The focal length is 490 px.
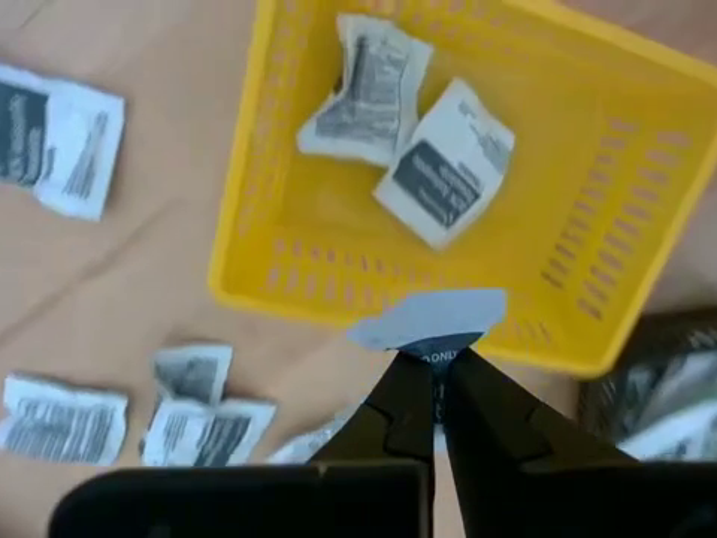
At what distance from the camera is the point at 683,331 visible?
218 mm

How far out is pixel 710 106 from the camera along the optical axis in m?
0.15

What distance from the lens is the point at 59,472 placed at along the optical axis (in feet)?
0.82

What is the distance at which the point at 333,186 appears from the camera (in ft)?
0.65

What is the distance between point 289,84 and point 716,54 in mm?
177

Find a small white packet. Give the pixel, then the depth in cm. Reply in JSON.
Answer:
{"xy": [430, 319], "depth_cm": 10.0}

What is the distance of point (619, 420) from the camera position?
0.23 metres

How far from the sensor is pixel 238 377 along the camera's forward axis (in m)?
0.23

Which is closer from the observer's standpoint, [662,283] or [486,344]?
[486,344]

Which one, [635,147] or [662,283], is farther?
[662,283]

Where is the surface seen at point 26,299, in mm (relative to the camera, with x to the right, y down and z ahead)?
(-140, 13, 211)

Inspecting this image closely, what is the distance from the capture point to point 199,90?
18.4cm

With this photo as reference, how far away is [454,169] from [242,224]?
85 mm

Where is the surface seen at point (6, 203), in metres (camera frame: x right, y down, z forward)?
(-0.137, -0.025, 0.195)

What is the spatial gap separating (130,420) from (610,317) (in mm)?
222

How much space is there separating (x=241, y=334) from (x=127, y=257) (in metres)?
0.06

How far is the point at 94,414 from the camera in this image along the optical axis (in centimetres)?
23.1
